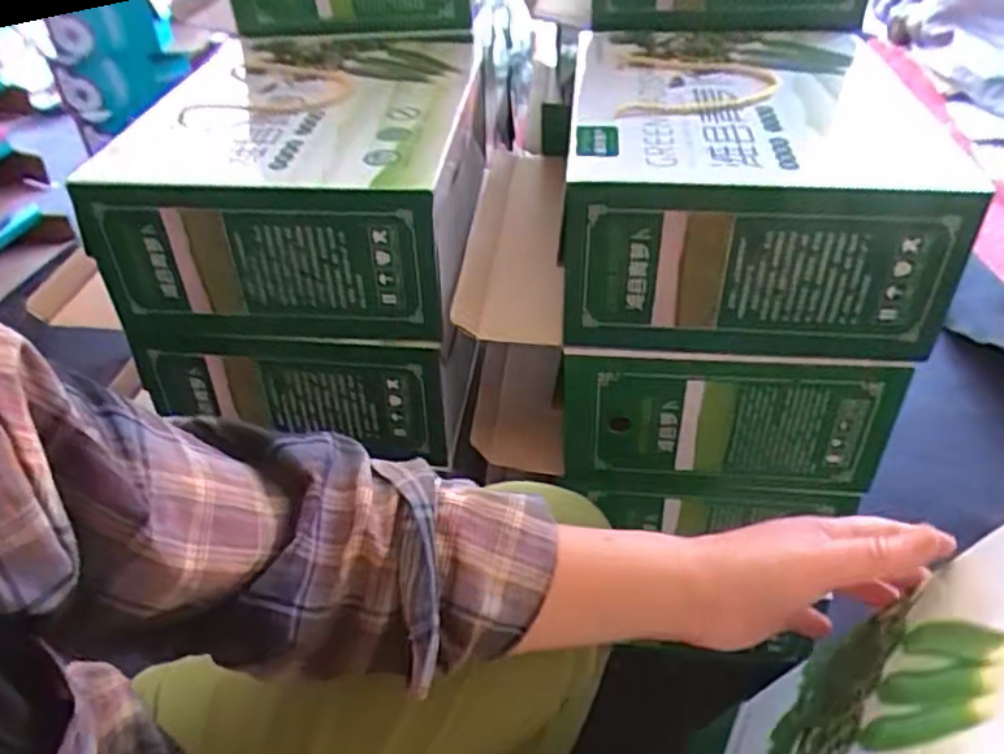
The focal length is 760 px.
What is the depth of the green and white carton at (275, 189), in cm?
71.7
